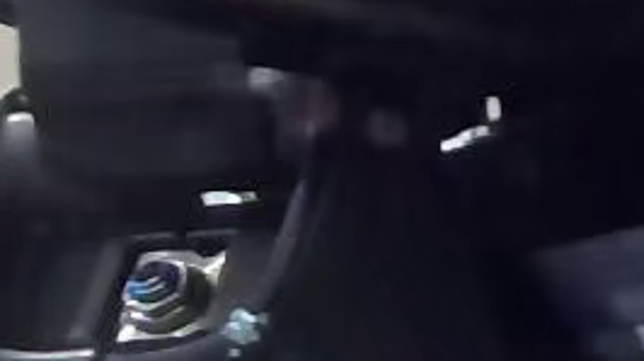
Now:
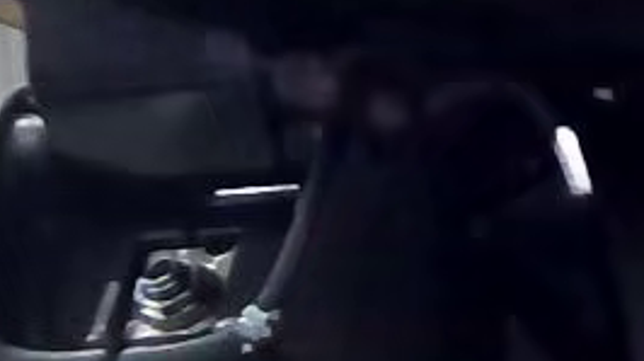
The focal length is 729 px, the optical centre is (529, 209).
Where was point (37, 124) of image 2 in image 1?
on the gripper
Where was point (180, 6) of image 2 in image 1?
on the gripper
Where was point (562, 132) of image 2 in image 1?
moved
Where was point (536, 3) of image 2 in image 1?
on the gripper
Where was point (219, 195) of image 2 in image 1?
moved
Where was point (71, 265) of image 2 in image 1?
on the gripper
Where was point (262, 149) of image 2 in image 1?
on the gripper
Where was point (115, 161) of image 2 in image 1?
on the gripper
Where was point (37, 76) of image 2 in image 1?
on the gripper
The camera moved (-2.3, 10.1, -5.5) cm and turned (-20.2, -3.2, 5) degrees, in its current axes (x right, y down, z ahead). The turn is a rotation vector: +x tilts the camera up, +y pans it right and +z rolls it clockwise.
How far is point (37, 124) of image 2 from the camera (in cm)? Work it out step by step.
Match in image 1: it moves with the camera, so can't triangulate
Depth: about 6.5 cm
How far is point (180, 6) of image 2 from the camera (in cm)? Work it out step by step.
Match in image 1: it moves with the camera, so can't triangulate
Depth: about 5.6 cm
